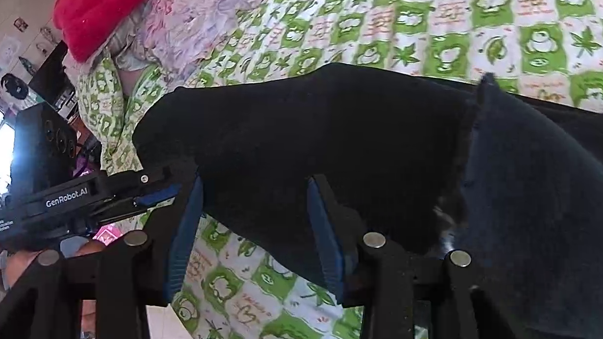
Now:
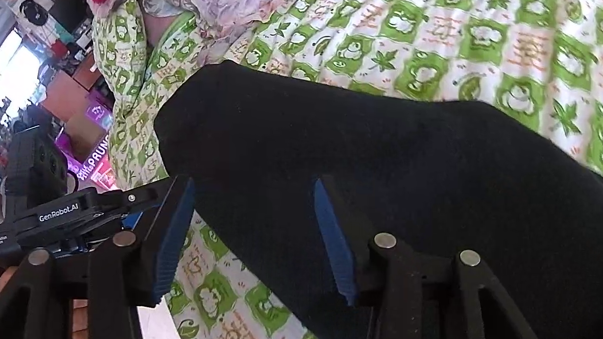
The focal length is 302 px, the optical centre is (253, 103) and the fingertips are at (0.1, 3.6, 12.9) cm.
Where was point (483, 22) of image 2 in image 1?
[348, 16]
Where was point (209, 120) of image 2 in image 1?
[169, 126]
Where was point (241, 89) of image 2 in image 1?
[192, 101]
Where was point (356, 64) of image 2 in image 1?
[266, 70]
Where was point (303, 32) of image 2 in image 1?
[234, 59]
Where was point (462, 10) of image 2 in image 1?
[335, 13]
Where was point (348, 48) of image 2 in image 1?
[261, 62]
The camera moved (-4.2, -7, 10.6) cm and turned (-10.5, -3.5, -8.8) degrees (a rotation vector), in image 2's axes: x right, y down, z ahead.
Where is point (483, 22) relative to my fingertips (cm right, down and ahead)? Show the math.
In image 1: (348, 16)
Lens distortion: too large to triangulate
Depth ~ 18.6 cm
Right of the camera ~ 18.7 cm
Down from the camera ~ -6.6 cm
Offset = (right, down, depth) - fingertips = (18.7, -6.6, 18.6) - (0.1, 3.6, 12.9) = (18.6, -10.2, 5.7) cm
Would closing now pinch that exact spot? no
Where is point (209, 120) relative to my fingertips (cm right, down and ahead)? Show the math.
In image 1: (169, 126)
Lens distortion: small
With the camera's turn undone = (169, 126) rotated by (10.5, 3.5, 8.8) degrees = (190, 59)
Disparity in y = 59 - 120 = -61 px
Pixels from centre = 59 - 103 = -44 px
Depth = (focal length * move down - pixels from centre * move ahead) / disparity = (302 * (-7) - (-44) * 10.6) / (-61) = (-2114 - (-466.4)) / (-61) = -1647.6 / (-61) = 27.0 cm
Right of the camera = (x - centre x) * depth / focal length = (209 - 253) * 27.0 / 302 = -3.9 cm
Down from the camera = (y - centre y) * depth / focal length = (120 - 103) * 27.0 / 302 = 1.5 cm
Offset = (right, down, depth) - fingertips = (-3.9, 1.5, 27.0) - (0.1, 3.6, 12.9) = (-4.0, -2.1, 14.1) cm
Would closing now pinch that exact spot? no
